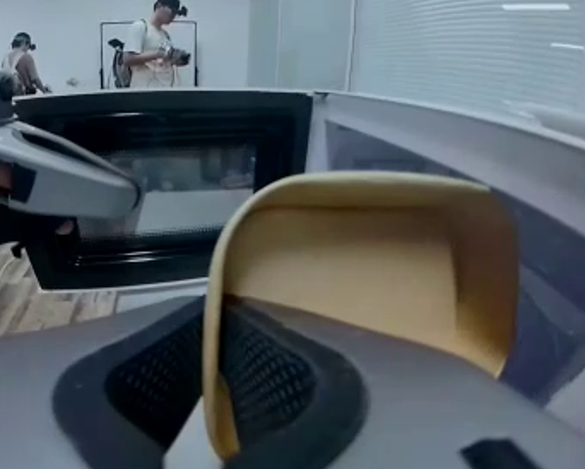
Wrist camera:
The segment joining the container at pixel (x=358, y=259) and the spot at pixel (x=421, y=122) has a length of 9.6 centimetres.
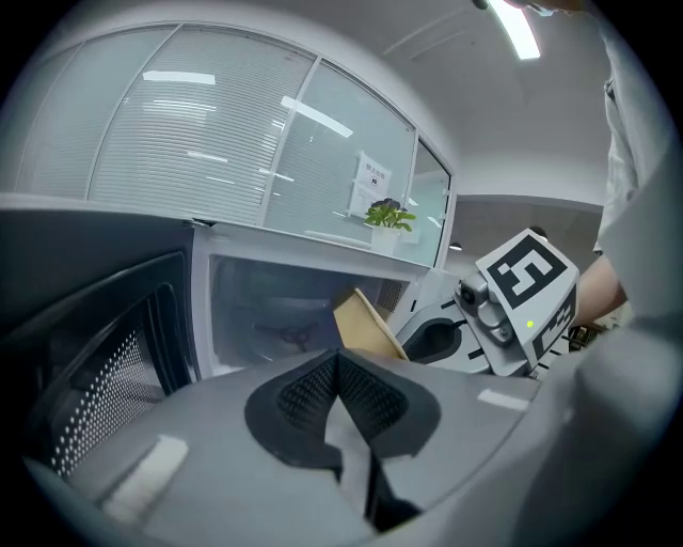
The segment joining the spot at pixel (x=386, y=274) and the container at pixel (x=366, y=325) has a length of 9.5 centimetres.
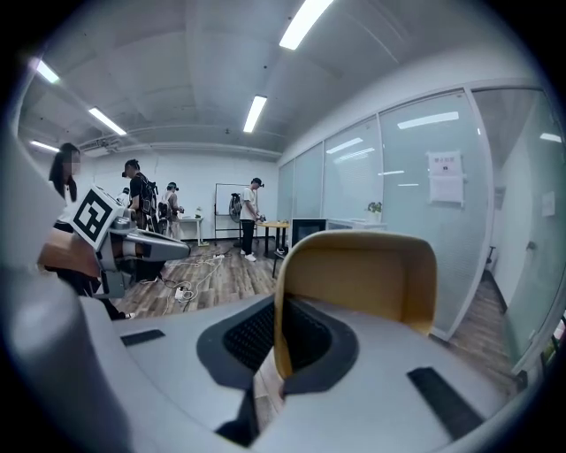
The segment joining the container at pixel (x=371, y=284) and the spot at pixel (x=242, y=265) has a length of 247.0 centimetres.
